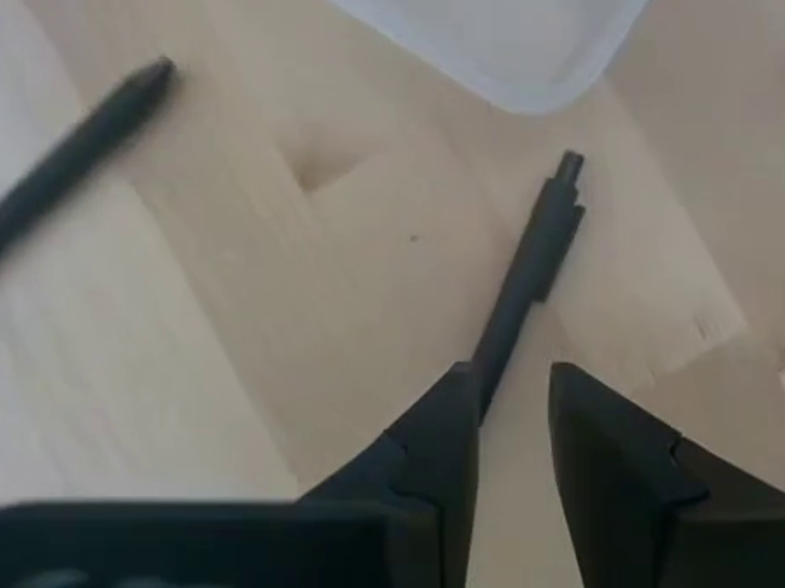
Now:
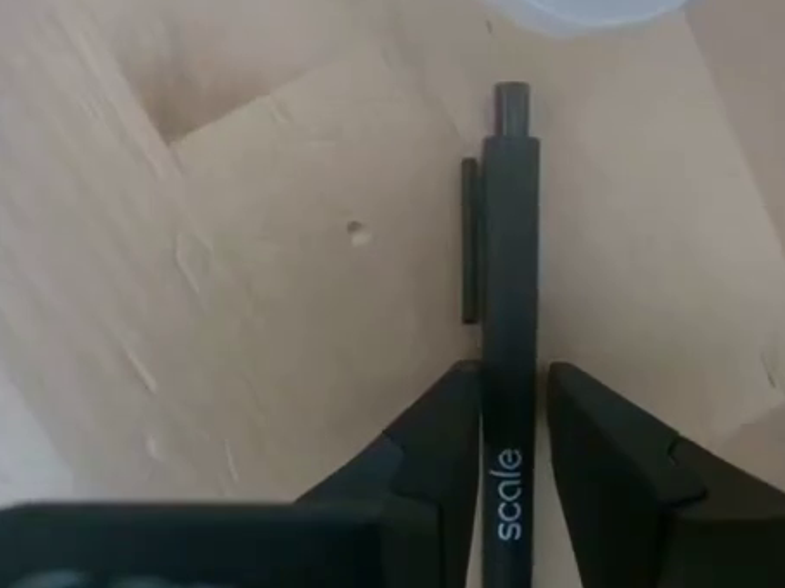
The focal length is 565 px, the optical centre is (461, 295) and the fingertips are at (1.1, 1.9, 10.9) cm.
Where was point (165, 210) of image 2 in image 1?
[305, 234]
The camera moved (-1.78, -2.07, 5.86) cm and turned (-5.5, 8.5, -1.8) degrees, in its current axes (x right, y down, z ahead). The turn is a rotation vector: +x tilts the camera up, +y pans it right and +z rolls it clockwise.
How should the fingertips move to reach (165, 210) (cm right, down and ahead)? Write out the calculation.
Same point in image 1: (305, 234)
Lens distortion: small
Corrected for the turn = (305, 234) rotated by (5.5, -8.5, 1.8) degrees = (210, 167)
Disparity in x = 210 - 165 = 45 px
Pixels from centre = 210 - 461 = -251 px
Depth = (focal length * move right - pixels from centre * move ahead) / disparity = (565 * (-1.78) - (-251) * 5.86) / 45 = (-1005.7 - (-1470.86)) / 45 = 465.16 / 45 = 10.3 cm
Right of the camera = (x - centre x) * depth / focal length = (165 - 461) * 10.3 / 565 = -5.4 cm
Down from the camera = (y - centre y) * depth / focal length = (210 - 295) * 10.3 / 565 = -1.5 cm
From the fingertips = (right, down, depth) - fingertips = (-5.4, -1.5, 10.3) - (1.1, 1.9, 10.9) = (-6.5, -3.4, -0.6) cm
Is that point where the fingertips would close? no
